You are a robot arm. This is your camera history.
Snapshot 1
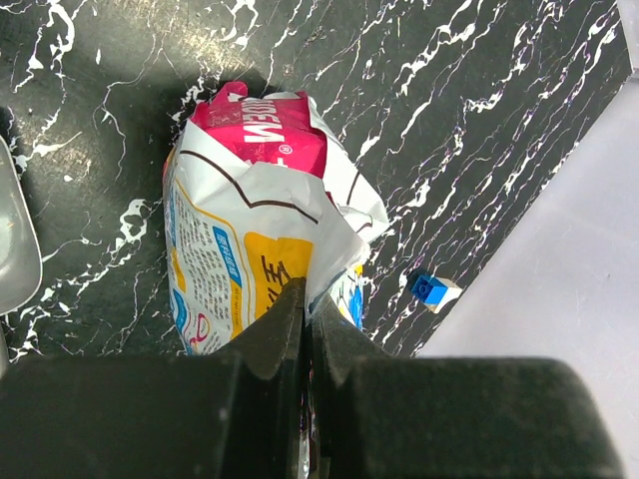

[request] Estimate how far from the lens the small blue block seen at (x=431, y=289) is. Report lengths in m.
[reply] roughly 0.590 m
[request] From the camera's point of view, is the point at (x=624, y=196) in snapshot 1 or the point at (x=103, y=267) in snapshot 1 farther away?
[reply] the point at (x=624, y=196) in snapshot 1
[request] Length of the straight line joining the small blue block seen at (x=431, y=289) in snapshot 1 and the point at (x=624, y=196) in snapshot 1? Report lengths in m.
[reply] roughly 0.342 m
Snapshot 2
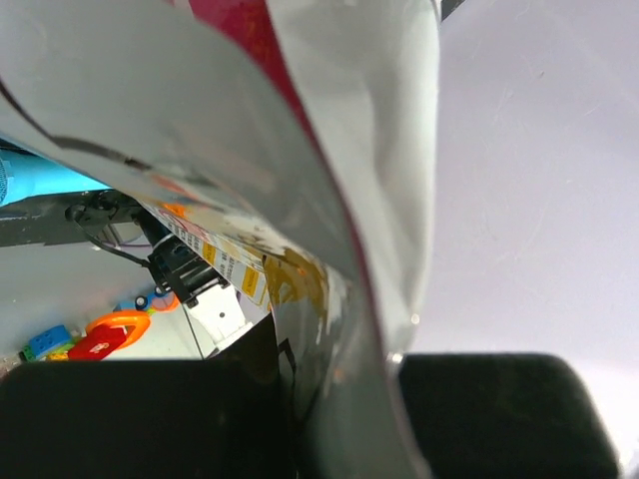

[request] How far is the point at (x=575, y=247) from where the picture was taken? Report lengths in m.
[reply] roughly 0.561 m
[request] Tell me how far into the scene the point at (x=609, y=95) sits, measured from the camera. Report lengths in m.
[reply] roughly 0.530 m
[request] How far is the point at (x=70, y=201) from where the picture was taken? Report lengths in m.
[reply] roughly 0.426 m
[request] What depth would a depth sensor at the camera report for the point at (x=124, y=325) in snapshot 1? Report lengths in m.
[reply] roughly 0.395 m
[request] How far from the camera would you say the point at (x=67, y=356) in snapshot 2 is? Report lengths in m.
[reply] roughly 0.715 m
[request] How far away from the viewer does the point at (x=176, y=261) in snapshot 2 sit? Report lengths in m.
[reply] roughly 0.467 m
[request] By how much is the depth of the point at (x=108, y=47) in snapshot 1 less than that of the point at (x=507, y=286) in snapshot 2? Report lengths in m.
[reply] 0.323 m
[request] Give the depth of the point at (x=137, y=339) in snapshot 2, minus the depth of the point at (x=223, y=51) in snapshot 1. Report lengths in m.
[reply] 0.536 m
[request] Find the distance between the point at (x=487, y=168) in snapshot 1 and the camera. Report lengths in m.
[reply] roughly 0.558 m
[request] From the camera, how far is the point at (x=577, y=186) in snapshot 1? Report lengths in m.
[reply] roughly 0.654 m
